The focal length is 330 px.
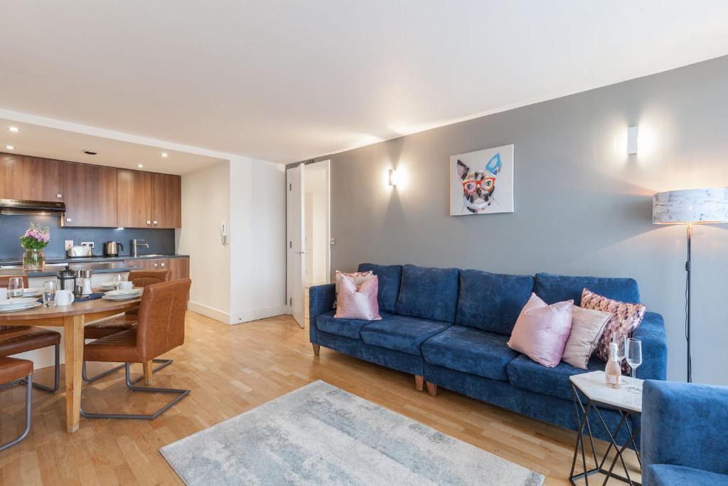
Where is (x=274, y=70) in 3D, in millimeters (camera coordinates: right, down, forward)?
(-657, -1256, 2381)

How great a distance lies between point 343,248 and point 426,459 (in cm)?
297

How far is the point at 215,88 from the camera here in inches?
105

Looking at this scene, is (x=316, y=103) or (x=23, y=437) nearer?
(x=23, y=437)

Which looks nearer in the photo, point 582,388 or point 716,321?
point 582,388

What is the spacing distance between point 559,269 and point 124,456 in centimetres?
339

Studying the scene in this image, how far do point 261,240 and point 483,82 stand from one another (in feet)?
12.6

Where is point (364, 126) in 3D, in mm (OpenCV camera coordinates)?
(4, -1273, 3561)

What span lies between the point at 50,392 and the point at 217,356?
4.29 feet

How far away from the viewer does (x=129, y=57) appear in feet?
7.19

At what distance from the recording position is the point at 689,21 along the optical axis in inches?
73.7

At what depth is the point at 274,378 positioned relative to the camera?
2980 millimetres

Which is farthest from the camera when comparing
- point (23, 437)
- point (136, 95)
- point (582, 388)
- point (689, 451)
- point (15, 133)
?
point (15, 133)

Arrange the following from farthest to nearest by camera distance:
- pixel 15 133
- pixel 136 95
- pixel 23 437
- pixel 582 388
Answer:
pixel 15 133 > pixel 136 95 > pixel 23 437 > pixel 582 388

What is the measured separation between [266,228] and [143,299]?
3011 mm

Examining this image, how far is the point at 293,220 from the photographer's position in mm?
5078

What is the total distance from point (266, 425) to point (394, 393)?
1049 mm

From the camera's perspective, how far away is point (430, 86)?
2641 mm

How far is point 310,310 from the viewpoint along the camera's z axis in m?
3.55

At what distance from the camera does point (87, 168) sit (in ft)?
16.3

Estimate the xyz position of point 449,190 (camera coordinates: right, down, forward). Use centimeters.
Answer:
(92, -56, 349)

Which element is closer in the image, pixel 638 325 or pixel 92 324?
pixel 638 325

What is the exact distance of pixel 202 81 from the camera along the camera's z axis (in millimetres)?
2533
